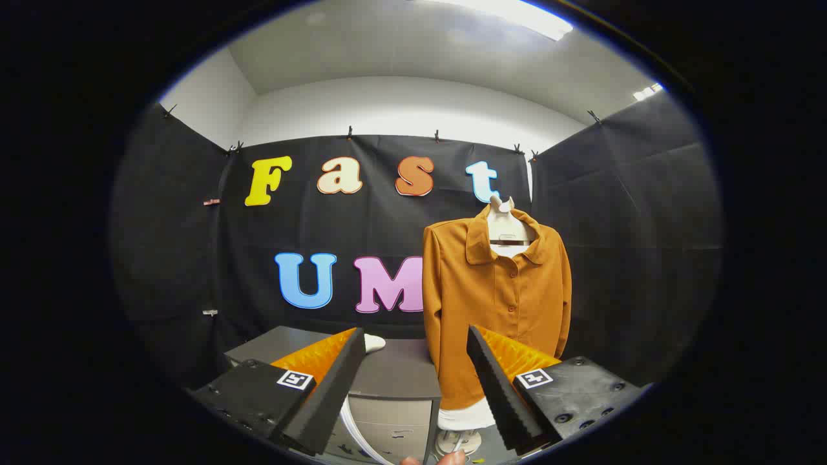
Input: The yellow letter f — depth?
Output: 84.8 centimetres
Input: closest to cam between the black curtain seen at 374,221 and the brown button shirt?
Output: the brown button shirt
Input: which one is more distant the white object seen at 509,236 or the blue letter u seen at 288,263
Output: the blue letter u
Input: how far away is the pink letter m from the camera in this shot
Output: 95.1 centimetres
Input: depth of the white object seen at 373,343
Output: 49.7 centimetres
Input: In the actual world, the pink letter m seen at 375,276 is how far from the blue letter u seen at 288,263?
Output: 42.4 centimetres
